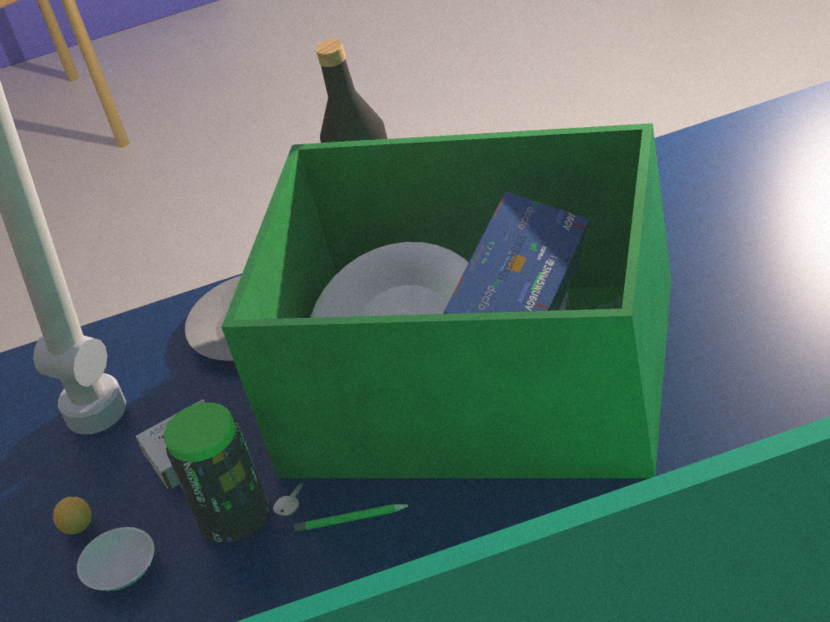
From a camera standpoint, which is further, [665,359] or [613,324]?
[665,359]

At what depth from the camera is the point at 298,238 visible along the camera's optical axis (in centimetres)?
170.8

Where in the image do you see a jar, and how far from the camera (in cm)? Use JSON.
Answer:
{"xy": [216, 472], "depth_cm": 152.3}

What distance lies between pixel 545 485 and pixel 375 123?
0.47 meters

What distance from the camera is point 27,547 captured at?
164.8 cm

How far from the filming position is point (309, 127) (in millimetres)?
3467

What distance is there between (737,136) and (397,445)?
66.0cm

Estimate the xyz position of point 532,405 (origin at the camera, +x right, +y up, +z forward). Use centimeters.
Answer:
(11.4, -9.2, 150.8)

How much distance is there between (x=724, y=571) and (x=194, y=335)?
2.700 feet

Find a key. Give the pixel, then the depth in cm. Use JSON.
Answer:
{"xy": [288, 504], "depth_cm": 161.5}

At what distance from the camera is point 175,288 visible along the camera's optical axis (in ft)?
10.23

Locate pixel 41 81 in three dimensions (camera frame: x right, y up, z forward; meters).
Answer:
(-0.934, 0.573, 3.864)

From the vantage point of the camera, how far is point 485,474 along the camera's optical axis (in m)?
1.59

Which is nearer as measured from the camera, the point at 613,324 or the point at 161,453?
the point at 613,324

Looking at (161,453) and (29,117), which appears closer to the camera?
(161,453)

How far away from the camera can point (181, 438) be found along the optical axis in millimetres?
1523

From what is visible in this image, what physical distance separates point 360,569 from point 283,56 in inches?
93.32

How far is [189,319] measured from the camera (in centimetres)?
185.8

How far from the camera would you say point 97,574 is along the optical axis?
1.59 metres
